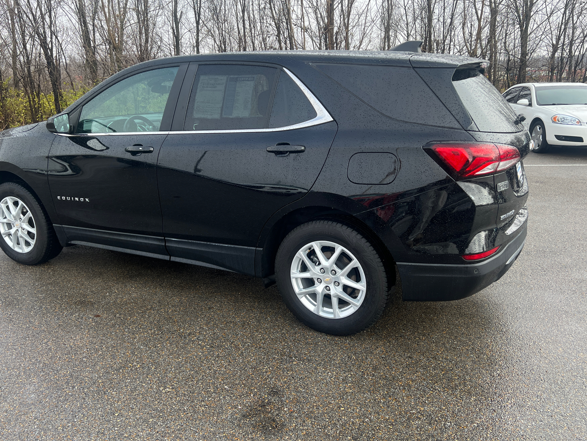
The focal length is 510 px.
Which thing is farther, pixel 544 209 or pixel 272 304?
pixel 544 209

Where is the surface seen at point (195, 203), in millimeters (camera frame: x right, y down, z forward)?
(-677, -117, 3515)

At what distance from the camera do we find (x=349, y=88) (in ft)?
10.2

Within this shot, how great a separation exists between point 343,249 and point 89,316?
72.6 inches

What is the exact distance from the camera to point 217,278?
4.29 m

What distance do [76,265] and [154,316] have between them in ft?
4.74

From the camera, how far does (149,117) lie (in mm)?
3777

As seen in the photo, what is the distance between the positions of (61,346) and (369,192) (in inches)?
82.1

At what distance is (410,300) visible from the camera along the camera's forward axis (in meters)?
3.02

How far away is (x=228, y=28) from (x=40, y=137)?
1704 cm

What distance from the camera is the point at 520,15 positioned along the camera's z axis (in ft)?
61.7

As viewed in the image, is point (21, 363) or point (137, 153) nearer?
point (21, 363)

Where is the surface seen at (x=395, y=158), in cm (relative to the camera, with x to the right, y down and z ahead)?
(57, -34, 288)

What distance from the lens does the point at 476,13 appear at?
19.6 m

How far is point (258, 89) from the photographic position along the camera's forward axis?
334cm

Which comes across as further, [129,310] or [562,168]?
[562,168]

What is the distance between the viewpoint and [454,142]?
2788 mm

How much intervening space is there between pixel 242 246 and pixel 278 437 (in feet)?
4.62

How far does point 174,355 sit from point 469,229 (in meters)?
1.84

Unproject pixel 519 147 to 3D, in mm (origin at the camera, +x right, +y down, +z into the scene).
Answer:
(1341, -430, 3057)

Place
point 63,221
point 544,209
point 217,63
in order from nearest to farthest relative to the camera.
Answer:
point 217,63, point 63,221, point 544,209

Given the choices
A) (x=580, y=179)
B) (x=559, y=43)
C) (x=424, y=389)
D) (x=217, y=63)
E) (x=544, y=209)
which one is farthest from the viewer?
(x=559, y=43)

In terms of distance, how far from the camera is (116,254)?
4894mm
